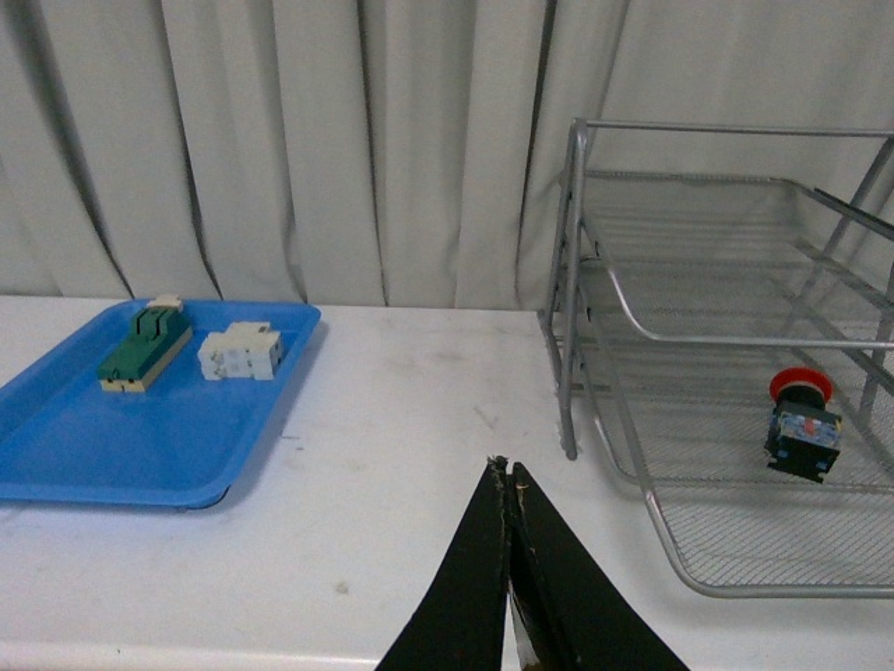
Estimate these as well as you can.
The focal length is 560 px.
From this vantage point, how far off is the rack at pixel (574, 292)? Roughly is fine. 50cm
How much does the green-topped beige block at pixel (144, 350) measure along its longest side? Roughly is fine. 13cm
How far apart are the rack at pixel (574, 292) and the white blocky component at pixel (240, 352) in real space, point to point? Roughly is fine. 35cm
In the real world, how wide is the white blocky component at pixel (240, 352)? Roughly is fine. 8cm
